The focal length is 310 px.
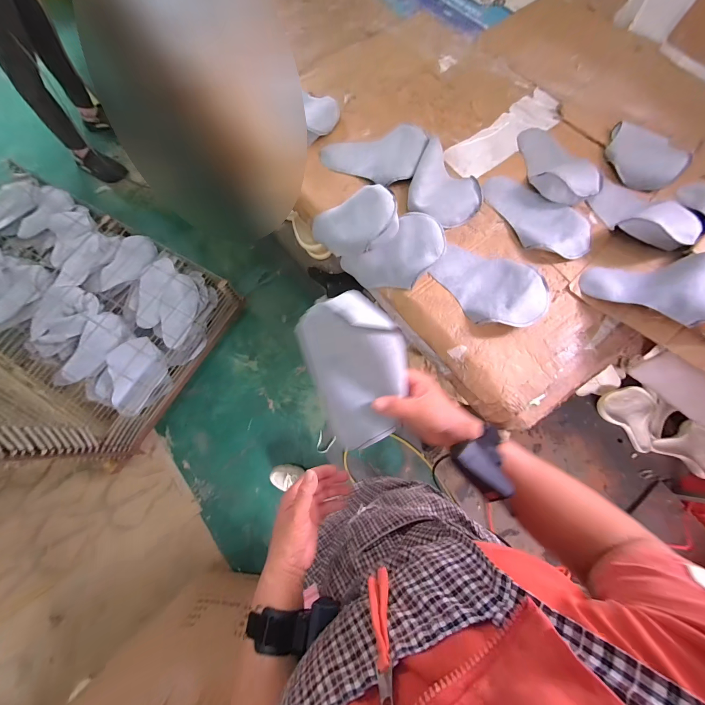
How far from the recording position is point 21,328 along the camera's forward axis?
1.25m

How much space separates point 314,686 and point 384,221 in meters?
0.69

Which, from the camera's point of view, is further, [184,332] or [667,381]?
[184,332]

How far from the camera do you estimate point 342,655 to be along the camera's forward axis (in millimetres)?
223

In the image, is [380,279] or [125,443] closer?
[380,279]

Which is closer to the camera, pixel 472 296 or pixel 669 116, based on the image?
pixel 472 296

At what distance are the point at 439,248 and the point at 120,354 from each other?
1.17m

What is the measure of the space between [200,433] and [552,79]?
5.878 feet

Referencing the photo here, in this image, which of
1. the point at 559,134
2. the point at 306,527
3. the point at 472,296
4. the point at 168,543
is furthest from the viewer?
the point at 168,543

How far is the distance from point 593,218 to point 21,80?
225.1cm

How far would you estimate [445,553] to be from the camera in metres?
0.26

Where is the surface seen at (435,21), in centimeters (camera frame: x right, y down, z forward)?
(26.8, -107.1, 98.6)

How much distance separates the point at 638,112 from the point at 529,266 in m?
0.73

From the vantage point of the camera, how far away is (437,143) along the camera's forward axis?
0.75 meters

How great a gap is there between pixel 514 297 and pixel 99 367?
4.545 ft

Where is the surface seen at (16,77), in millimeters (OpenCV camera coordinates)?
(-1428, -1171, 1297)

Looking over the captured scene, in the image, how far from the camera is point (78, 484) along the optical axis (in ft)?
4.34

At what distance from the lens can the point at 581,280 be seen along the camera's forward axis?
0.72 m

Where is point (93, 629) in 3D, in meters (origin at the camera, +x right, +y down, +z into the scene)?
(-0.994, 1.066, 1.173)

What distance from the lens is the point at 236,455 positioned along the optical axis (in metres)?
1.31

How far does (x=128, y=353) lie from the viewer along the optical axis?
1.13 meters

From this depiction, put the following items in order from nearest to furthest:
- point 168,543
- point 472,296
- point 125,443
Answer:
1. point 472,296
2. point 125,443
3. point 168,543

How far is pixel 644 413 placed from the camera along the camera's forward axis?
119.6cm
